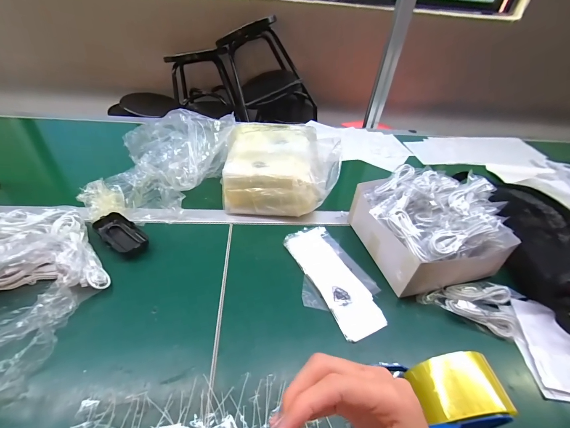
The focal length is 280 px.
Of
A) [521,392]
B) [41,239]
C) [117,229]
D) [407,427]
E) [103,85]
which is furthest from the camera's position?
[103,85]

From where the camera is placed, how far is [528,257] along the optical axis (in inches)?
19.10

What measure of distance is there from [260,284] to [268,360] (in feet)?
0.407

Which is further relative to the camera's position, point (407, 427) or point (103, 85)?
point (103, 85)

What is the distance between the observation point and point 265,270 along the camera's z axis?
499 mm

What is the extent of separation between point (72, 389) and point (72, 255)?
182mm

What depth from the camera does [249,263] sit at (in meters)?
0.506

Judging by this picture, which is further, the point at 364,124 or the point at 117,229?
the point at 364,124

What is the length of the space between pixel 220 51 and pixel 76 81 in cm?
128.3

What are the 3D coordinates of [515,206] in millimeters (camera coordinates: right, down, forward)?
(485, -15, 593)

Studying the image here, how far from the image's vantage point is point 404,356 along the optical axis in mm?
404

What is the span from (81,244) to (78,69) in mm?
2089

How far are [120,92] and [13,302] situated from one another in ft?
6.922

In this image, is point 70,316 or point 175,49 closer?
point 70,316

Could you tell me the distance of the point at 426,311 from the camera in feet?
1.481

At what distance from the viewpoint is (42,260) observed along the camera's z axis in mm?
421

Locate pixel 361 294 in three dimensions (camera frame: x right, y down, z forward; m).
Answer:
(0.126, 0.131, 0.460)

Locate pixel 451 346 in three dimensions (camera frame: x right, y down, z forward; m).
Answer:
(0.248, 0.198, 0.420)

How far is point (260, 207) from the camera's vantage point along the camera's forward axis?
57.2 centimetres

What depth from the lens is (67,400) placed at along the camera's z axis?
0.336 meters

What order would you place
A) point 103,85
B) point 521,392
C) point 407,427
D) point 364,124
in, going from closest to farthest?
point 407,427 < point 521,392 < point 364,124 < point 103,85

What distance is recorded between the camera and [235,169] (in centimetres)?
54.3

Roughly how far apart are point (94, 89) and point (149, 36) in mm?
541
